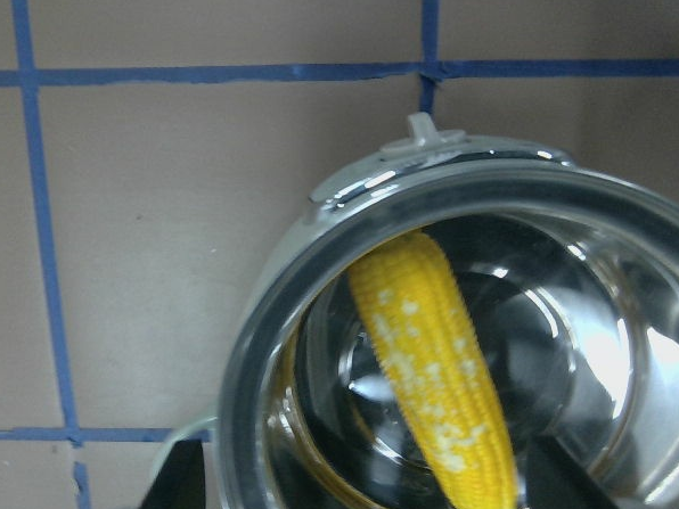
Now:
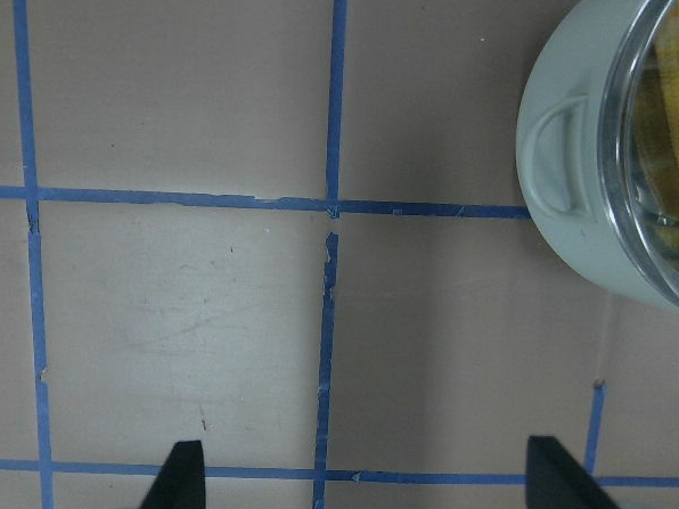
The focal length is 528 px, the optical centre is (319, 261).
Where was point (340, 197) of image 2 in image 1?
[76, 424]
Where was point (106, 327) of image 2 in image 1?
out of view
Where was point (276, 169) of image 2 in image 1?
[1, 397]
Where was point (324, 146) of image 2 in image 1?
[50, 371]
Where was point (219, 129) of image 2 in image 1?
out of view
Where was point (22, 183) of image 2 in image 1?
out of view
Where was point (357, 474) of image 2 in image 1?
out of view
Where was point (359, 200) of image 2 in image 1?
[98, 427]
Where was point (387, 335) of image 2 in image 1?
out of view
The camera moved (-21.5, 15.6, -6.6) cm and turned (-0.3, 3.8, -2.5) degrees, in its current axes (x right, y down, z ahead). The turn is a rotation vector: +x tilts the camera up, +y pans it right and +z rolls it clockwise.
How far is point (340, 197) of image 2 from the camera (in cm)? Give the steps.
In image 1: (76, 424)
Lens distortion: small
Corrected for the turn = (76, 424) rotated by (0.3, -3.8, 2.5) degrees = (25, 415)
Disparity in x = 25 - 340 = -315 px
Pixels from centre = 25 - 319 = -294 px
Depth = (focal length · move right - pixels from centre · move ahead) / disparity = (528 · (-21.5) - (-294) · (-6.6)) / (-315) = (-11352 - 1940.4) / (-315) = -13292.4 / (-315) = 42.2 cm
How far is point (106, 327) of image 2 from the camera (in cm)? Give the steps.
In image 1: out of view, so can't triangulate
Depth ≈ 44.0 cm
